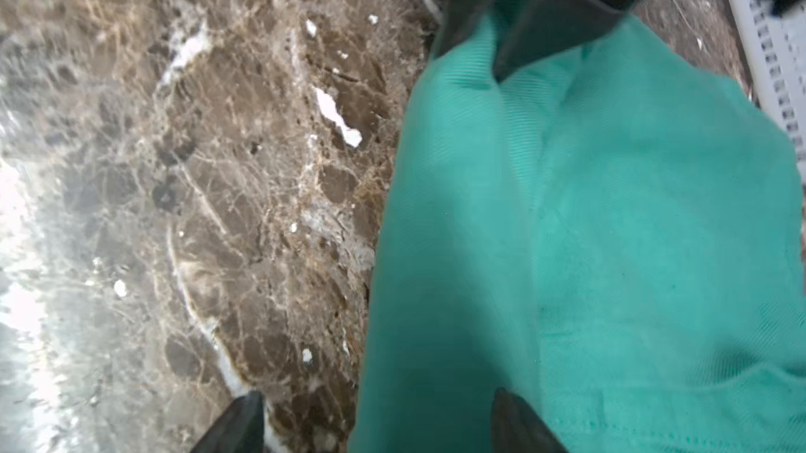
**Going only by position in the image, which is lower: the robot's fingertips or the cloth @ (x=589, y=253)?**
the robot's fingertips

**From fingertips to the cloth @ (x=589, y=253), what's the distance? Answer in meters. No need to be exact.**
0.14

